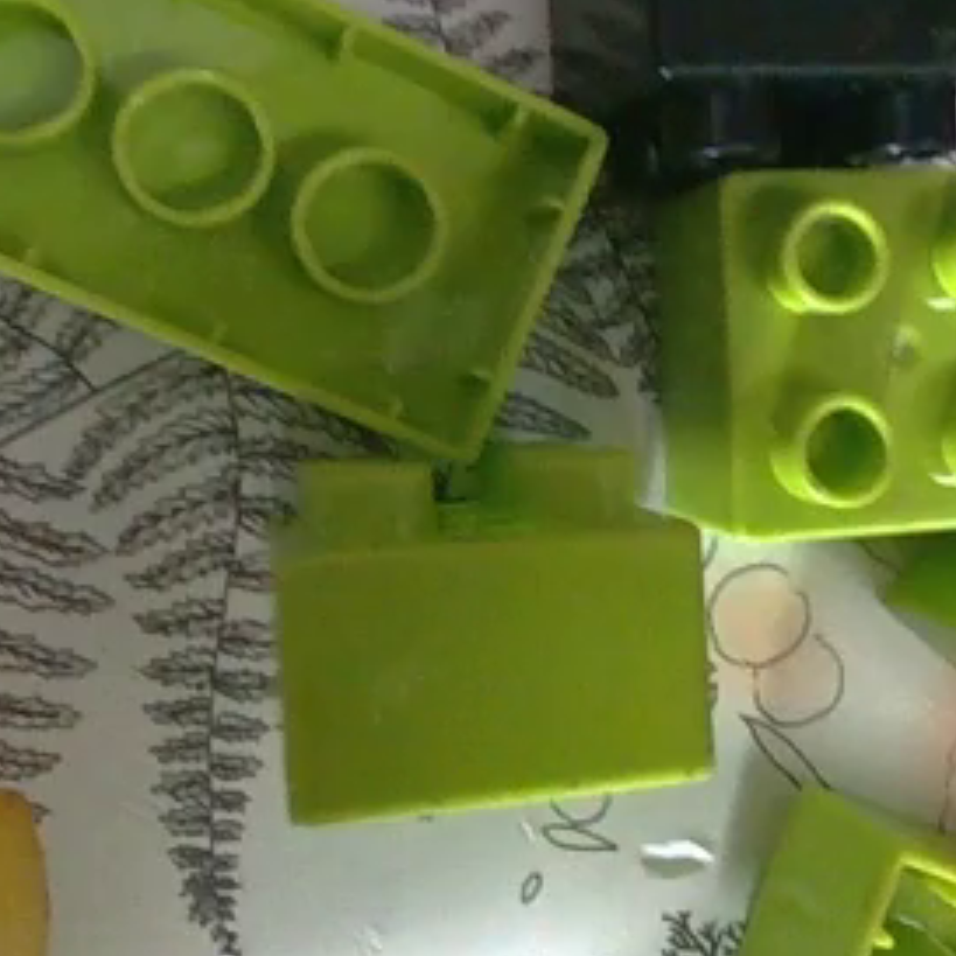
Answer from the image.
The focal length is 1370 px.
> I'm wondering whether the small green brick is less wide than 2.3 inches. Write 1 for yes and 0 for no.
1
